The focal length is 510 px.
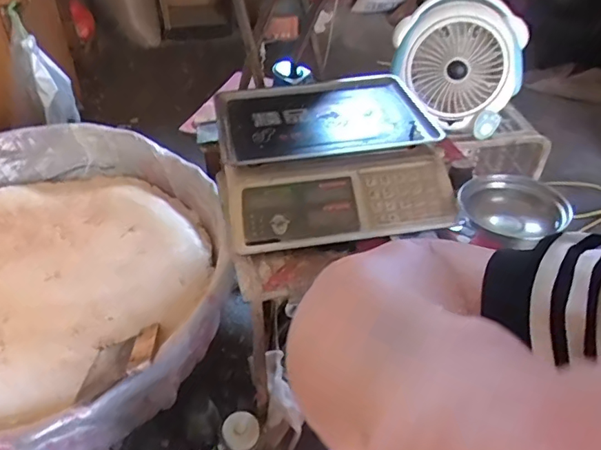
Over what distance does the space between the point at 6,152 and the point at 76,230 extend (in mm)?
294

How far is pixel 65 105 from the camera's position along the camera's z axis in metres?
1.642

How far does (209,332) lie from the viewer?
852mm

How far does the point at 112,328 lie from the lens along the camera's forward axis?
889 mm

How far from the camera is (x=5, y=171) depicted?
3.885ft

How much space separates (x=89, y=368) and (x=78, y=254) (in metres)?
0.299

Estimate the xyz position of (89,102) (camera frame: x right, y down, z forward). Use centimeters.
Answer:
(-100.2, -58.2, 242.3)

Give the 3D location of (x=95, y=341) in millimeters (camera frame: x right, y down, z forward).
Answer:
(-351, 200, 871)

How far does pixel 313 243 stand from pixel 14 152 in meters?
0.848

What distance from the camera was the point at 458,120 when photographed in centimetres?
107.4

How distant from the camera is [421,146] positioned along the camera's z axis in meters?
0.752

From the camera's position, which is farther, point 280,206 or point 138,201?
point 138,201

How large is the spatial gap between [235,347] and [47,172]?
61.4 cm

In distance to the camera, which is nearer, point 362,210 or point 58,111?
point 362,210

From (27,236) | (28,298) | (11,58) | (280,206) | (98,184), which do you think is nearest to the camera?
(280,206)

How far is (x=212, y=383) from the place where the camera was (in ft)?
3.888

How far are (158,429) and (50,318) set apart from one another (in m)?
0.359

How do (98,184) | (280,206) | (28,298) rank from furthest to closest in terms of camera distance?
(98,184) → (28,298) → (280,206)

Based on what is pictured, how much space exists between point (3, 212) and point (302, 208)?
748mm

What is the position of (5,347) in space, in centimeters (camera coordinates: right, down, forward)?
(-49.4, 20.5, 85.3)

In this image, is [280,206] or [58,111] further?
[58,111]

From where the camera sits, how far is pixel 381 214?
73.2cm

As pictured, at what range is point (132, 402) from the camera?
2.420 feet
